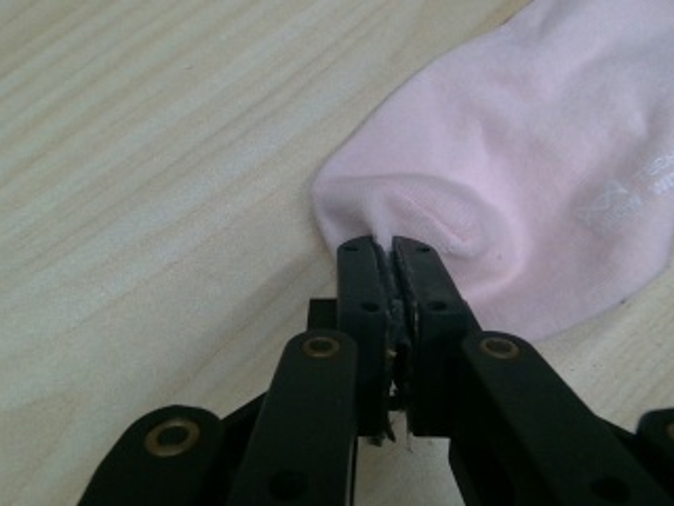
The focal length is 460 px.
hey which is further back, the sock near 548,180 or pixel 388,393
sock near 548,180
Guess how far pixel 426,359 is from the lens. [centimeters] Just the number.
7.5
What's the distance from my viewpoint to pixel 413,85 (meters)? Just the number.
0.115
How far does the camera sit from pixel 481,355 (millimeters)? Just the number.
68
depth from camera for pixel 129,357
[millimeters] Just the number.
111
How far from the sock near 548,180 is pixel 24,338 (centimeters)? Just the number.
13.0
